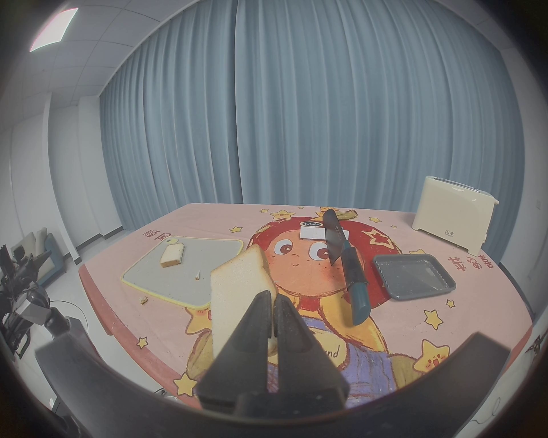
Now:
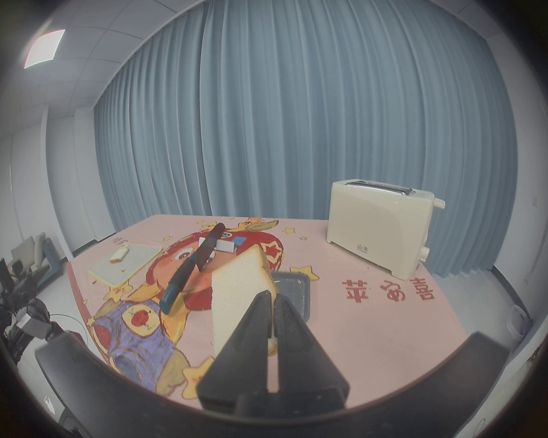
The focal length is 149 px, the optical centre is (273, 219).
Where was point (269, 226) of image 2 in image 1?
[351, 215]
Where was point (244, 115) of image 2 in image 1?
[285, 102]
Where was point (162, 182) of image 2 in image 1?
[182, 171]
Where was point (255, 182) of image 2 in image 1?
[295, 173]
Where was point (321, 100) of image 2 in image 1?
[366, 96]
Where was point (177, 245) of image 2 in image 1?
[260, 236]
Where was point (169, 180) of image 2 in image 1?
[190, 169]
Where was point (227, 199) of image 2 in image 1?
[262, 189]
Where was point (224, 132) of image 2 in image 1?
[263, 118]
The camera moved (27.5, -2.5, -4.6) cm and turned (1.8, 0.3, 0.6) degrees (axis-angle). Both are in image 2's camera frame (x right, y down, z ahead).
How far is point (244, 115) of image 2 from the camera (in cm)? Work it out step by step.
Same point in image 1: (285, 102)
Lens distortion: too large to triangulate
Depth: about 92.3 cm
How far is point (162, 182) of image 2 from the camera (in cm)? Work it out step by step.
Same point in image 1: (182, 171)
Lens distortion: too large to triangulate
Depth: about 130.8 cm
